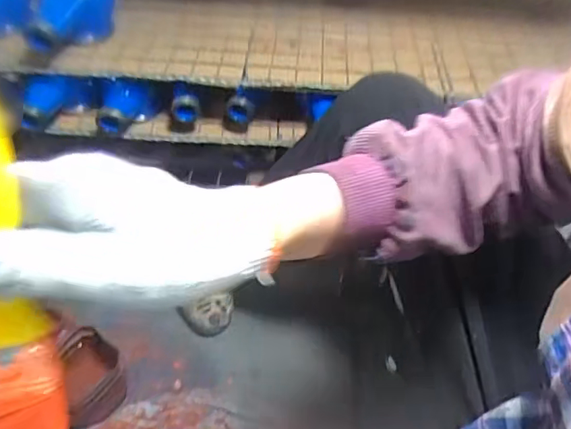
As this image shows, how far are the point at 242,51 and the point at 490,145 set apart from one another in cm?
46.5

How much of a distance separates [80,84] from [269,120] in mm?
261

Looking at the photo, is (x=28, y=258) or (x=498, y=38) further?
(x=498, y=38)

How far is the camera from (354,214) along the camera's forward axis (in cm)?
29.1

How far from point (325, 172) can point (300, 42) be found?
0.466m

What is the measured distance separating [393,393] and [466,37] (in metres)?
0.502

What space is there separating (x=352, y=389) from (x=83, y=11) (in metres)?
0.626

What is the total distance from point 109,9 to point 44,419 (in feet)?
1.964

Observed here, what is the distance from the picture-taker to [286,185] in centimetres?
29.2

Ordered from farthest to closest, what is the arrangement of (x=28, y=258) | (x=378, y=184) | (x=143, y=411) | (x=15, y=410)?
(x=143, y=411) > (x=378, y=184) > (x=15, y=410) > (x=28, y=258)

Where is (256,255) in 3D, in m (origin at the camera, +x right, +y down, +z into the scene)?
(-0.014, 0.019, 0.256)

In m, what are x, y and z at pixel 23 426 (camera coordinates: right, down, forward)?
(-0.117, 0.094, 0.244)

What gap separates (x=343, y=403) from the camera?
70.9 centimetres

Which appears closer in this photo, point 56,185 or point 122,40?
point 56,185

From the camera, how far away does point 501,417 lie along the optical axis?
0.382 metres

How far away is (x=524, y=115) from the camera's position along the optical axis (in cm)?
32.0

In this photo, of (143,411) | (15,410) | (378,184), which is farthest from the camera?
(143,411)

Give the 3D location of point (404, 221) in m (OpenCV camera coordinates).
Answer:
(0.070, 0.003, 0.302)

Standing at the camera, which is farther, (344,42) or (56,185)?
(344,42)

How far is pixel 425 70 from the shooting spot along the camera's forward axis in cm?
69.0

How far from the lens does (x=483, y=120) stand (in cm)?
32.9

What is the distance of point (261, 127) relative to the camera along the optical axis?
747 millimetres

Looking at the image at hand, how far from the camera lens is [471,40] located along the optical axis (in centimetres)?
70.3
